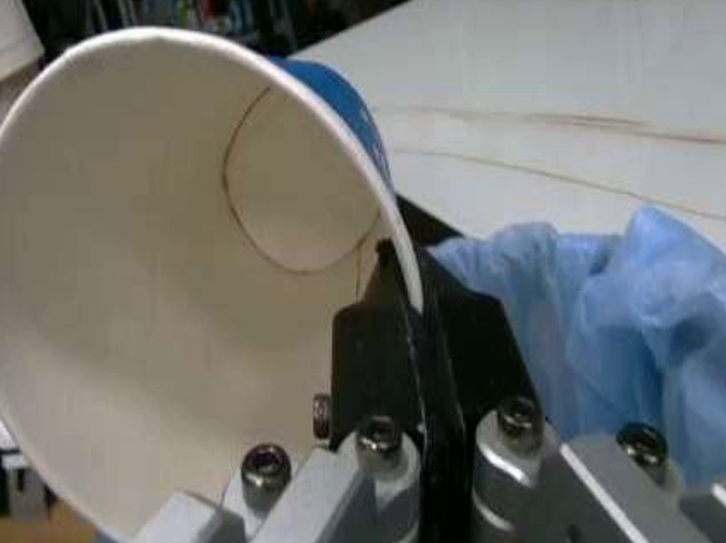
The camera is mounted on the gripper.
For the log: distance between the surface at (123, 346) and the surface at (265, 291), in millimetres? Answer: ~49 millimetres.
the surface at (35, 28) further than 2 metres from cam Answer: No.
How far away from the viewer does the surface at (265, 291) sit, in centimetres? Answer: ~19.2 centimetres.
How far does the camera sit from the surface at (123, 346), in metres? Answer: ~0.164 metres.
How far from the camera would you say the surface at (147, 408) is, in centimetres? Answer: ~16.6 centimetres.
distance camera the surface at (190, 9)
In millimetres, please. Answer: ~3603 millimetres.
